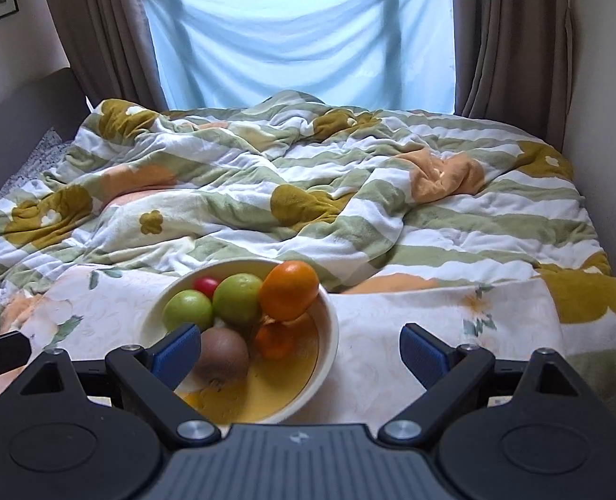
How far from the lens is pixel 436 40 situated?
3.717 feet

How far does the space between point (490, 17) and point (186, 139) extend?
105.0cm

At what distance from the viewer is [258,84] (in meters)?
1.400

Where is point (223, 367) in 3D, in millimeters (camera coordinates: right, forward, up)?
(-68, 269, -96)

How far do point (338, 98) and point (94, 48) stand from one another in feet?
3.675

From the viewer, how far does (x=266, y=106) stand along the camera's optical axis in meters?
1.178

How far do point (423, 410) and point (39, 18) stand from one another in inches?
76.17

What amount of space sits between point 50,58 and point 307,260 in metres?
1.619

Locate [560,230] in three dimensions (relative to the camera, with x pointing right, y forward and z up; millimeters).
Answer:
(544, 616, 39)

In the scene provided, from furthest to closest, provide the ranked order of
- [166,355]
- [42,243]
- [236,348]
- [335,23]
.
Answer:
[335,23], [42,243], [236,348], [166,355]

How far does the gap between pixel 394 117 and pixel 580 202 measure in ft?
2.016

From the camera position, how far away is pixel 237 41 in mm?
1288

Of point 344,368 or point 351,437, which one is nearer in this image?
point 351,437

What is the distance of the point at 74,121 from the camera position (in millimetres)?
1314

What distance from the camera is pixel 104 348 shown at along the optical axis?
1.111 feet

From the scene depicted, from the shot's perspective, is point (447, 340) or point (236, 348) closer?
point (236, 348)

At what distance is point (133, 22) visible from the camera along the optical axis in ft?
3.551

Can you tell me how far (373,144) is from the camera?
93.5 centimetres

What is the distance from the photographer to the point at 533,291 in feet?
1.041

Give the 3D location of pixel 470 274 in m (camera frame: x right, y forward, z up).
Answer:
(0.270, 0.542, -0.040)

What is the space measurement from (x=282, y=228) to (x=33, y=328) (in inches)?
20.30

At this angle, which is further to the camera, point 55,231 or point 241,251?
point 55,231

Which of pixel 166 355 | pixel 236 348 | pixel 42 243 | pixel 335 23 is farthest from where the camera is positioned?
pixel 335 23
